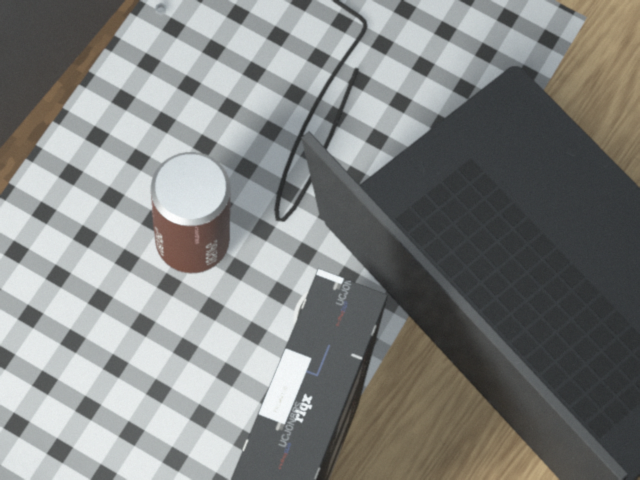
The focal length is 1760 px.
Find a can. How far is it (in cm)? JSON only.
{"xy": [191, 212], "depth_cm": 144.3}
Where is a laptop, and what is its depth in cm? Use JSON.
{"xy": [516, 263], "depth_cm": 155.9}
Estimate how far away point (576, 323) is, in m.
1.54
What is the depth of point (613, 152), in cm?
161.9
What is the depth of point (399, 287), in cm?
148.2
